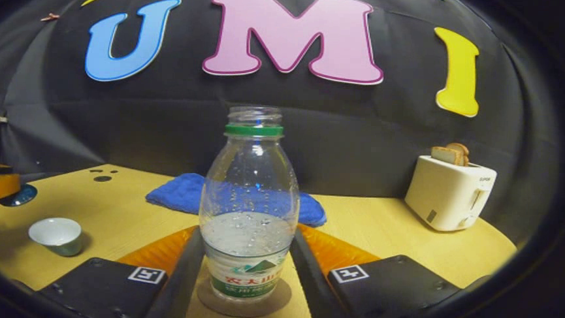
(1) Note to self: check how much farther point 309,123 is from the camera than the table seen at 383,232. In centimetres, please.
Solution: 11.4 centimetres
(2) Looking at this photo, what's the depth of point 136,90, in centimetres?
Solution: 36.9 centimetres
(3) Tell me the distance from the viewpoint to point 120,143. In centimetres, please.
Solution: 43.4 centimetres
(4) Under 10 centimetres from the camera, point 351,223? Yes or no?
Solution: no
(5) Say the depth of point 348,224. In centimetres, please.
Solution: 33.6 centimetres
(6) I'd like the distance from the camera to point 134,59. In centimetres, please.
Solution: 32.6 centimetres
(7) For this image, is point 217,113 less than 78 centimetres away from the camera? Yes or no?
Solution: yes
